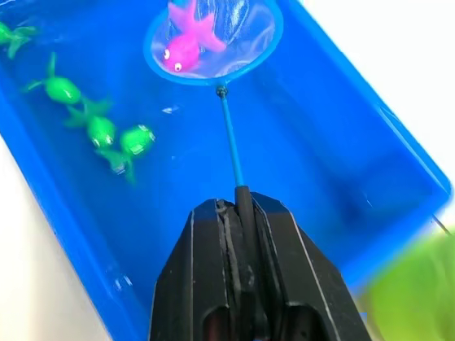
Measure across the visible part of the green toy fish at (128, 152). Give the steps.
Physical size ≈ 3.4 cm
Endpoints: (112, 169), (150, 131)
Apparent size = sqrt((150 - 112)^2 + (169 - 131)^2) = 54 px
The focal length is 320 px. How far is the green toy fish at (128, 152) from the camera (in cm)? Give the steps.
Depth = focal length * physical size / apparent size = 320 * 3.4 / 54 = 20.1 cm
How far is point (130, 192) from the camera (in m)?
0.199
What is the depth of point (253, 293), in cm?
6.3
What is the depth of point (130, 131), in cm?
20.4
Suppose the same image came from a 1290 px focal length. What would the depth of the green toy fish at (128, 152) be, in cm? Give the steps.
Depth = focal length * physical size / apparent size = 1290 * 3.4 / 54 = 81.2 cm
